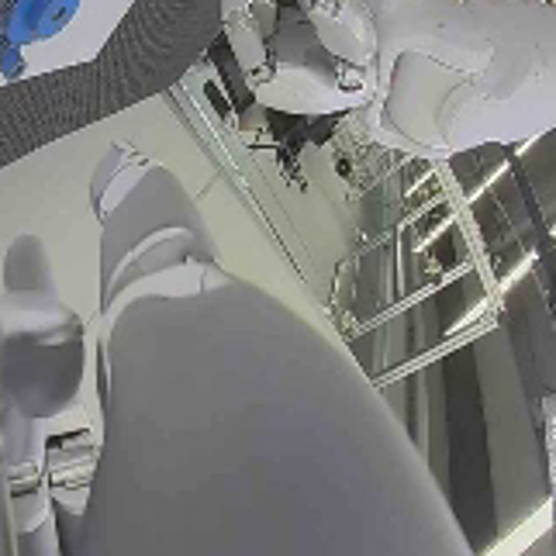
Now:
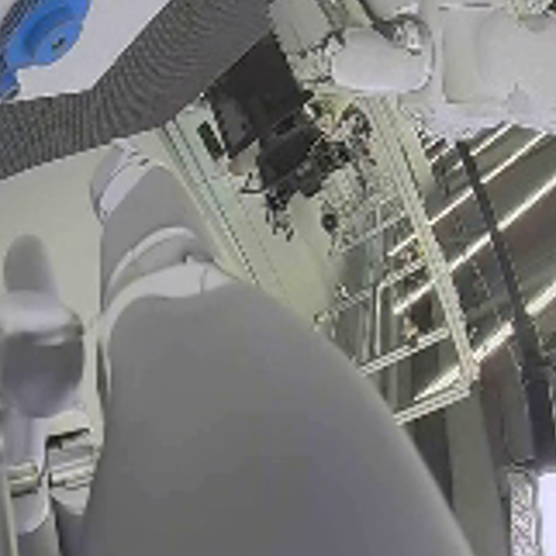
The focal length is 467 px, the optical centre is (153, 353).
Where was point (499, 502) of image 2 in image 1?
[533, 433]
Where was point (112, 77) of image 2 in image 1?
[115, 43]
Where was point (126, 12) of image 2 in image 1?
out of view
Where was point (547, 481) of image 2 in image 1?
out of view
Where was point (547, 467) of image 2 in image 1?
out of view
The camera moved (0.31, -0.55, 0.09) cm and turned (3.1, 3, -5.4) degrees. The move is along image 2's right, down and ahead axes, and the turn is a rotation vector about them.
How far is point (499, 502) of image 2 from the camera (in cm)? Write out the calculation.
Match in image 1: (533, 433)
Lens distortion: too large to triangulate
Estimated depth ≈ 208.3 cm
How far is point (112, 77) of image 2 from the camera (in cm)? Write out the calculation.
Match in image 1: (115, 43)
Lens distortion: too large to triangulate
Estimated depth ≈ 46.1 cm
